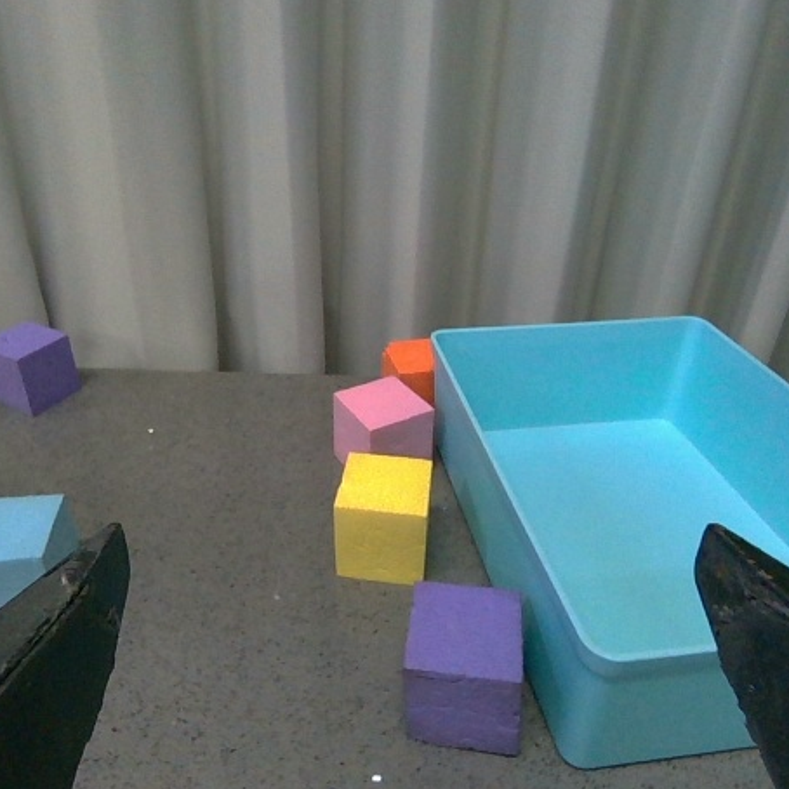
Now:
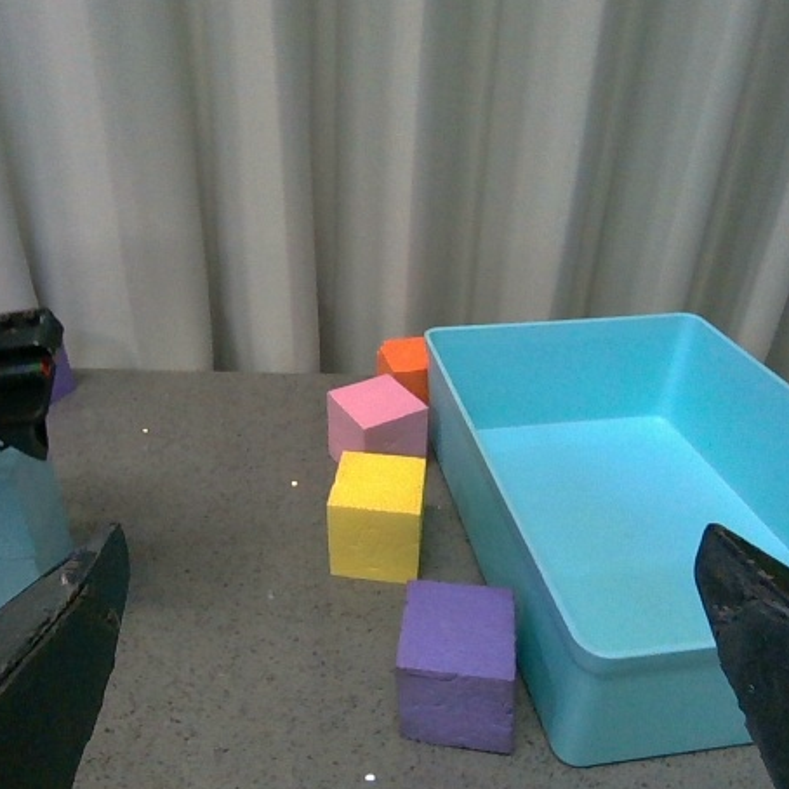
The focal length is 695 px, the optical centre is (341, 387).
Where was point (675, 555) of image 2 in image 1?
[681, 557]
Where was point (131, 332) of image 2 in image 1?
[136, 332]
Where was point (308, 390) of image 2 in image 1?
[314, 391]
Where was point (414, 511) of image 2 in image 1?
[420, 513]
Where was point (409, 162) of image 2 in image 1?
[415, 164]
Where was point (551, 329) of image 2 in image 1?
[556, 332]
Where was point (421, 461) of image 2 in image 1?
[427, 462]
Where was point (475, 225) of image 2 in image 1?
[480, 227]
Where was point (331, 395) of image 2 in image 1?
[336, 396]
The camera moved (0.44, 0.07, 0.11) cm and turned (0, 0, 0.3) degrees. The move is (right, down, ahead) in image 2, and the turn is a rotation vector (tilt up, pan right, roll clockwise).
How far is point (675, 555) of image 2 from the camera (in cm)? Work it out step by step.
Match in image 1: (681, 557)
Lens distortion: small
Without the rotation = (681, 557) rotated by (0, 0, -0.3) degrees = (682, 555)
Disparity in x = 682 − 675 = 7 px, too small to triangulate
Estimated depth ≈ 47.5 cm
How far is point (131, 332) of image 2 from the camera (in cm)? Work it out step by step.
Match in image 1: (136, 332)
Lens distortion: small
Without the rotation = (136, 332) rotated by (0, 0, -0.3) degrees = (136, 333)
Disparity in x = 136 − 131 = 5 px, too small to triangulate
Estimated depth ≈ 69.8 cm
